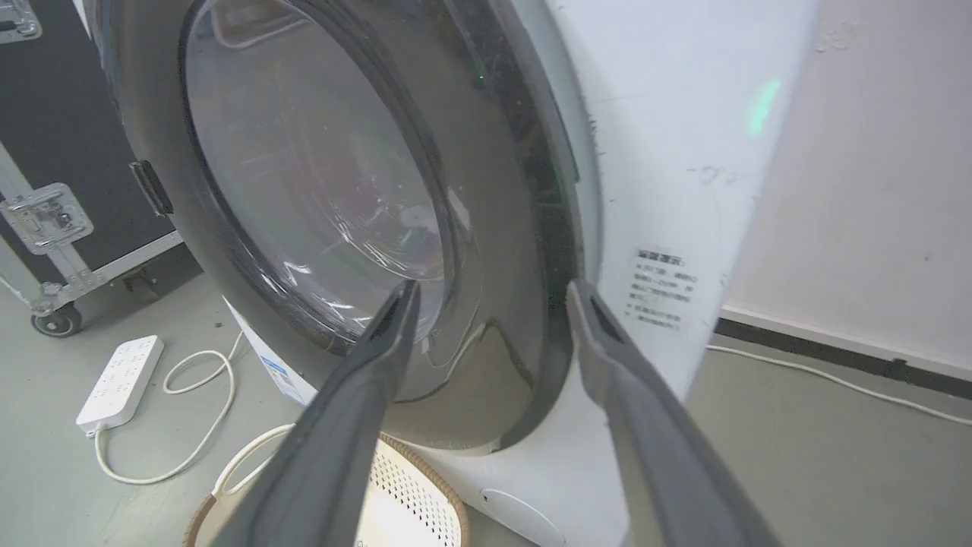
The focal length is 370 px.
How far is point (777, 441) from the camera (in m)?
0.589
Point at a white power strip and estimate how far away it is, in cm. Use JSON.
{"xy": [109, 407], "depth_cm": 70.0}
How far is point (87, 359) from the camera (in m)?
0.857
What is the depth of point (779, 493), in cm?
52.5
